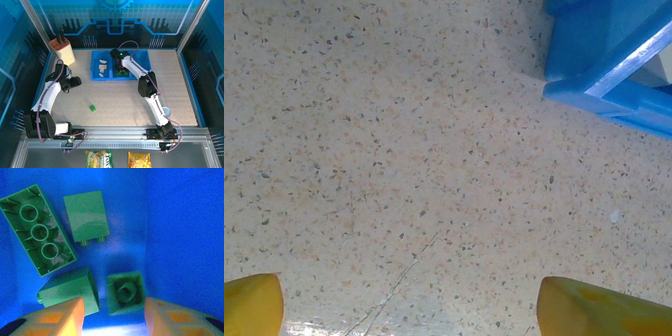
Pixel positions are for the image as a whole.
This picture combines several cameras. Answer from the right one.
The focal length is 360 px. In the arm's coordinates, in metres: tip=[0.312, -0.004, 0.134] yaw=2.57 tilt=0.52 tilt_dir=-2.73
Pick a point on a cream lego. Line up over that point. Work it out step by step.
Cream lego: at (668, 61)
Going straight down, the gripper lands at: (345, 212)
Offset right in the picture ≈ 0.193 m
Offset up in the picture ≈ 0.091 m
Picture right, in the arm's axes = (cos(yaw), sin(yaw)) = (cos(2.57), sin(2.57)) = (-0.841, 0.541)
Picture up, in the arm's axes = (-sin(yaw), cos(yaw)) = (-0.541, -0.841)
Move = offset right * picture right + offset up * picture up = 0.193 * (-0.841, 0.541) + 0.091 * (-0.541, -0.841) = (-0.212, 0.028) m
Target = tip + move = (0.312, -0.004) + (-0.212, 0.028) = (0.100, 0.024) m
Length of the move = sqrt((-0.212)^2 + 0.028^2) = 0.214 m
Lined up already (within 0.02 m)? 0.214 >= 0.02, so no
